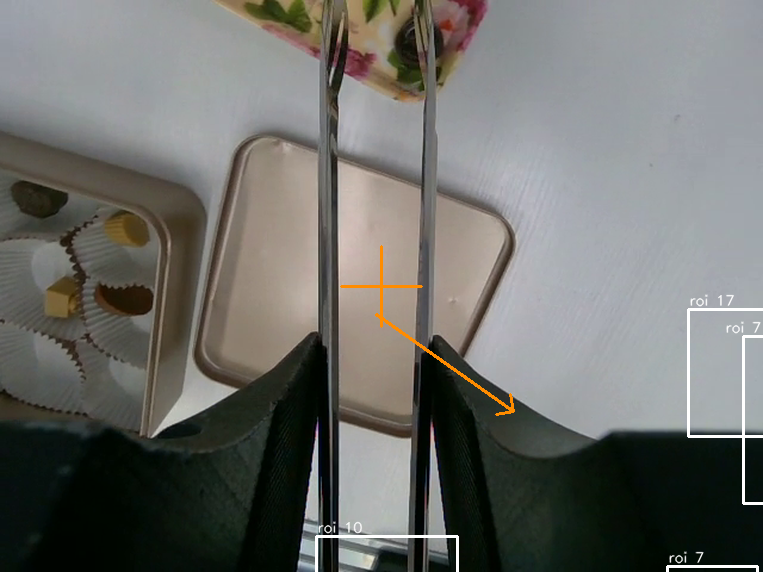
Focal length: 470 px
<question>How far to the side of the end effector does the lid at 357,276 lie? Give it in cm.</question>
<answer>Left 1.5 centimeters</answer>
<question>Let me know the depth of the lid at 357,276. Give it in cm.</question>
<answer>32.0 centimeters</answer>
